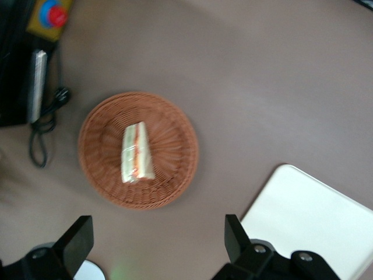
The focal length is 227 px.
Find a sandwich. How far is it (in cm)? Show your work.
Pixel: (137, 153)
Endpoints: (121, 155), (149, 150)
Size in pixels = √((149 - 121)² + (155 - 150)²) = 28 px
True size ≈ 6.8 cm
Distance = focal length · true size / size in pixels = 227 · 6.8 / 28 = 55.1 cm
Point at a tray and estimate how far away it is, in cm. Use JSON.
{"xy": [314, 216], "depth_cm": 61.5}
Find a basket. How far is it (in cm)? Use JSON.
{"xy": [175, 122], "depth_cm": 56.1}
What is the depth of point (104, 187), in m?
0.587
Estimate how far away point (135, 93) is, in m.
0.530
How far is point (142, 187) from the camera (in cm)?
60.8
